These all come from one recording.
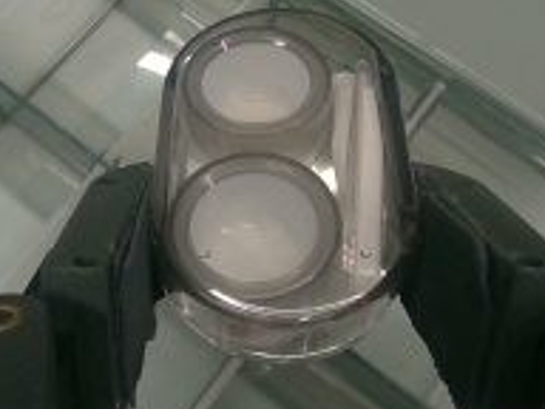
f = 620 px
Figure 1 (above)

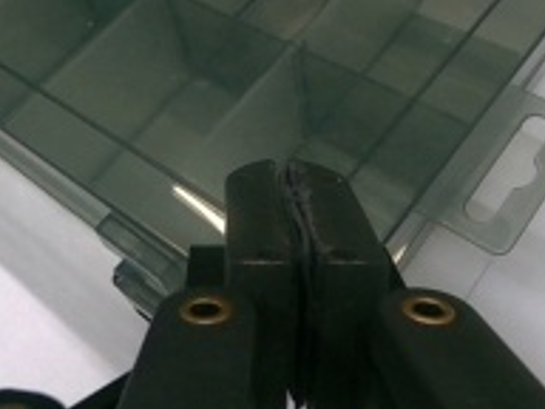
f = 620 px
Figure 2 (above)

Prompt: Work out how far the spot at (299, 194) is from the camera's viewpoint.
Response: 9.6 centimetres

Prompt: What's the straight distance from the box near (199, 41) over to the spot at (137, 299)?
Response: 8.3 centimetres

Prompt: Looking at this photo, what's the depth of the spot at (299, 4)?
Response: 17.0 centimetres

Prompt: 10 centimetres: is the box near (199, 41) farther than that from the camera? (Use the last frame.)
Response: yes

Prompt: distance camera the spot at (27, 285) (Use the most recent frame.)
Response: 17.9 centimetres

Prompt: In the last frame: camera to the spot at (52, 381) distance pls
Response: 16.4 centimetres

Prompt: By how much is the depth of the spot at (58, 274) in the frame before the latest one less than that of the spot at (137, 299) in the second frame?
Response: 7.5 centimetres

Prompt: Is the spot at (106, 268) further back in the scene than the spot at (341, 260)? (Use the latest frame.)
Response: yes

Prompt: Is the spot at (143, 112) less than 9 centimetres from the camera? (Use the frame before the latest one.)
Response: no

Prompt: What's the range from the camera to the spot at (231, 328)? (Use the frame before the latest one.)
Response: 8.5 centimetres

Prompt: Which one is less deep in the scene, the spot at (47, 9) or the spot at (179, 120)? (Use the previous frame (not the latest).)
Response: the spot at (179, 120)

